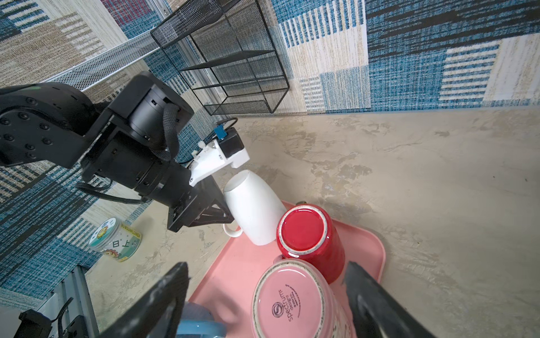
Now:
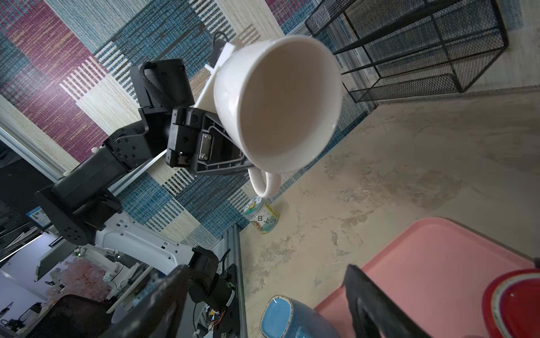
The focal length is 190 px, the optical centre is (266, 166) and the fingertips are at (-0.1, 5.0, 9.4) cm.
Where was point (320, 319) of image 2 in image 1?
[195, 306]
